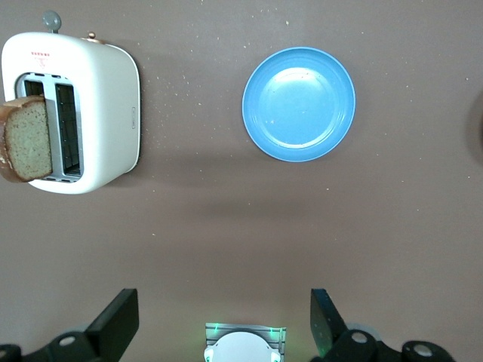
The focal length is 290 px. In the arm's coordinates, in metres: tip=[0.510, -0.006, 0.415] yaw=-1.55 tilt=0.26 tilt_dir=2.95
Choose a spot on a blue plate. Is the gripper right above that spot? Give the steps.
Blue plate: at (299, 96)
Where the gripper would land: (250, 141)
Offset right in the picture: about 0.089 m
Offset up in the picture: about 0.083 m
Picture right, in the arm's axes = (cos(yaw), sin(yaw)) = (cos(-1.55), sin(-1.55)) = (0.021, -1.000)
Picture up, in the arm's axes = (-sin(yaw), cos(yaw)) = (1.000, 0.021)
Move = offset right * picture right + offset up * picture up = 0.089 * (0.021, -1.000) + 0.083 * (1.000, 0.021) = (0.085, -0.087) m
Goal = tip + move = (0.510, -0.006) + (0.085, -0.087) = (0.595, -0.093) m
Length of the move = sqrt(0.085^2 + (-0.087)^2) = 0.122 m
Lined up (within 0.02 m)? 0.122 >= 0.02, so no
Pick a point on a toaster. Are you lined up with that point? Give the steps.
Toaster: at (86, 78)
Where the gripper would land: (250, 141)
Offset right in the picture: about -0.212 m
Offset up in the picture: about 0.118 m
Picture right, in the arm's axes = (cos(yaw), sin(yaw)) = (cos(-1.55), sin(-1.55)) = (0.021, -1.000)
Picture up, in the arm's axes = (-sin(yaw), cos(yaw)) = (1.000, 0.021)
Move = offset right * picture right + offset up * picture up = -0.212 * (0.021, -1.000) + 0.118 * (1.000, 0.021) = (0.114, 0.214) m
Goal = tip + move = (0.510, -0.006) + (0.114, 0.214) = (0.624, 0.208) m
Length of the move = sqrt(0.114^2 + 0.214^2) = 0.242 m
Lined up (within 0.02 m)? 0.242 >= 0.02, so no
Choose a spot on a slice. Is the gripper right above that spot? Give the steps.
Slice: at (26, 161)
Where the gripper would land: (250, 141)
Offset right in the picture: about -0.284 m
Offset up in the picture: about 0.019 m, after correcting for the viewing angle (in raw pixels, the point is below the landing spot)
Picture right, in the arm's axes = (cos(yaw), sin(yaw)) = (cos(-1.55), sin(-1.55)) = (0.021, -1.000)
Picture up, in the arm's axes = (-sin(yaw), cos(yaw)) = (1.000, 0.021)
Move = offset right * picture right + offset up * picture up = -0.284 * (0.021, -1.000) + 0.019 * (1.000, 0.021) = (0.013, 0.284) m
Goal = tip + move = (0.510, -0.006) + (0.013, 0.284) = (0.523, 0.278) m
Length of the move = sqrt(0.013^2 + 0.284^2) = 0.284 m
Lined up (within 0.02 m)? 0.284 >= 0.02, so no
